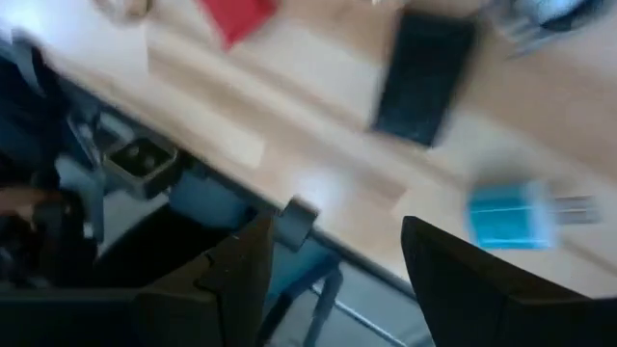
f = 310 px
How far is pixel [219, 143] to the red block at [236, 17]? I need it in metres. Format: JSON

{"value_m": 0.107}

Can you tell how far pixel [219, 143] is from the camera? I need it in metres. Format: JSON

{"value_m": 0.250}

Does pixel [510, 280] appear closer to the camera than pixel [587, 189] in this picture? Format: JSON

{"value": true}

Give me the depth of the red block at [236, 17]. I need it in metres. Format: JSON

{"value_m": 0.166}

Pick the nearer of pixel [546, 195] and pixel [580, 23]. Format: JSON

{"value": "pixel [580, 23]"}

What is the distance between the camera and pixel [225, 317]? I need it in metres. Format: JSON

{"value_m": 0.063}

